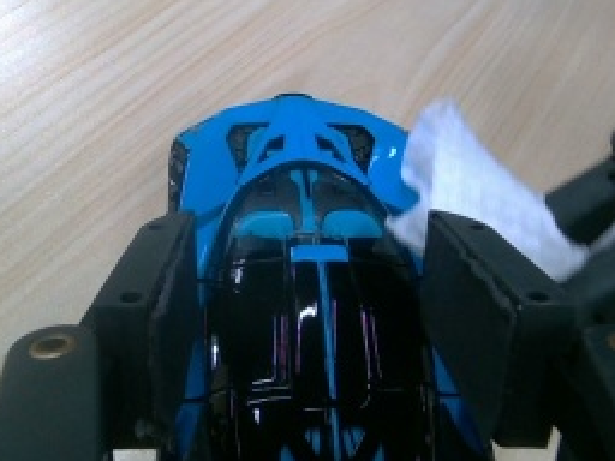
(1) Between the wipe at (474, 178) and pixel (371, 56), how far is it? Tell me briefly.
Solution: roughly 97 mm
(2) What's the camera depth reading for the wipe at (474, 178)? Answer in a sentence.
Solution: I'd say 105 mm.
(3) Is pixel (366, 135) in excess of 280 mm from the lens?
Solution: no
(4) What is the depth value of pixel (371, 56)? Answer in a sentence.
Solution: The depth is 187 mm.
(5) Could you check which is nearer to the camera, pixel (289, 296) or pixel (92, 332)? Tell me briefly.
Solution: Pixel (92, 332), it seems.
